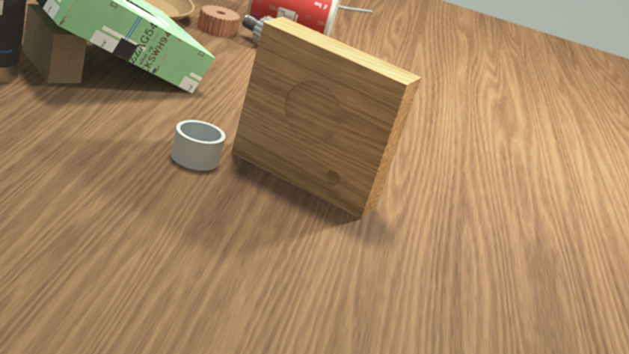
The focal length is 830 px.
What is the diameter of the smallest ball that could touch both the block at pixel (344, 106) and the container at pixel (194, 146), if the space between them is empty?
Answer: 2 cm
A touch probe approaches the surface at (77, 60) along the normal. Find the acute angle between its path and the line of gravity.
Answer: 90°
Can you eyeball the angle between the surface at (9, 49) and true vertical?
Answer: 0°
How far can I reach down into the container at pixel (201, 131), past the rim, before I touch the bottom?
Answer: 2 cm
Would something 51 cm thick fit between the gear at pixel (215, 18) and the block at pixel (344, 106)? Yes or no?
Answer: No
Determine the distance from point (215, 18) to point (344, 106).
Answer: 39 cm
